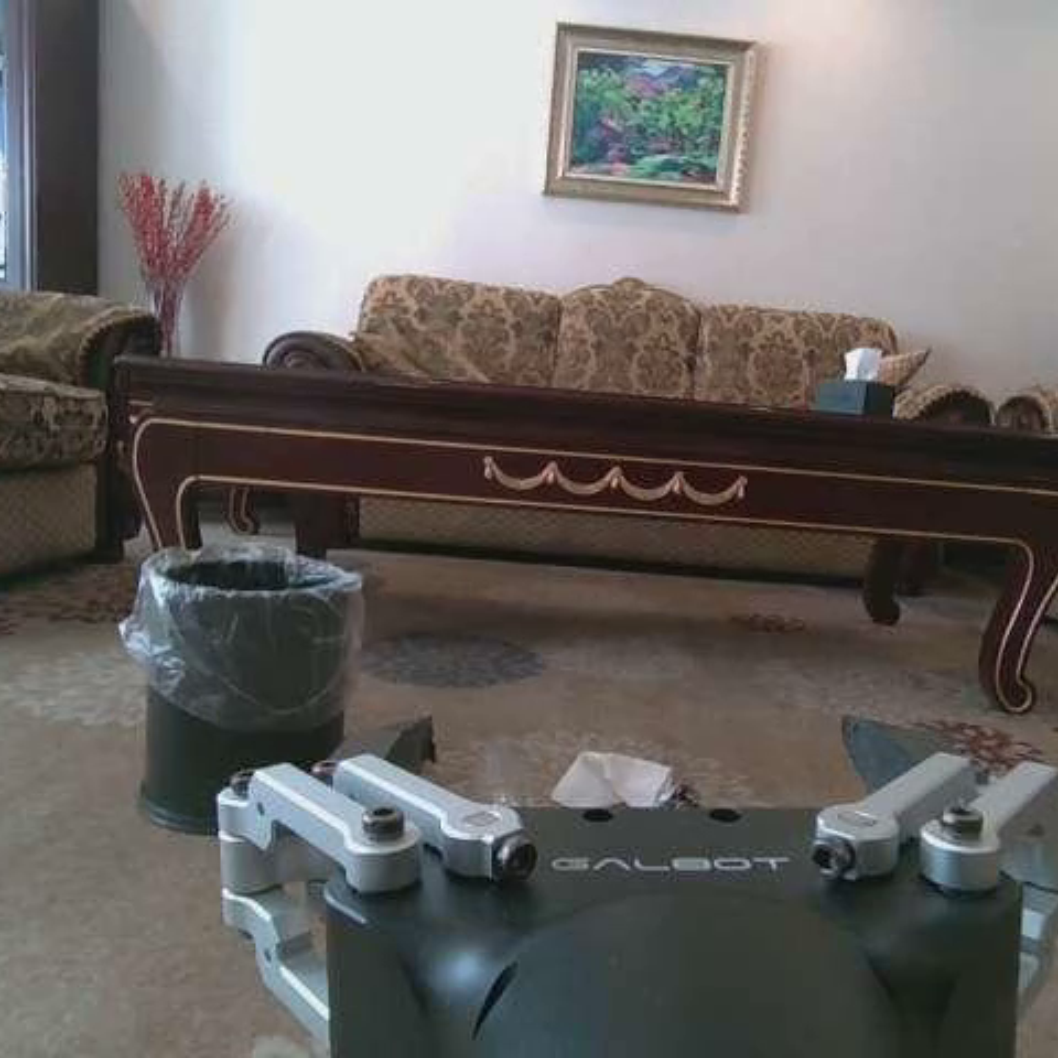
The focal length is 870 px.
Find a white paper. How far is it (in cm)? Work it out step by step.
Position in the image: (600, 781)
Edges: (560, 780), (671, 780)
Size in pixels = 671 - 560 = 111 px
True size: about 13.3 cm
Depth = focal length * true size / size in pixels = 870 * 13.3 / 111 = 104.2 cm
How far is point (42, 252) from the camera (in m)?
3.094
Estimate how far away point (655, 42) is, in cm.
333.3
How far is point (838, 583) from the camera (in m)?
2.730
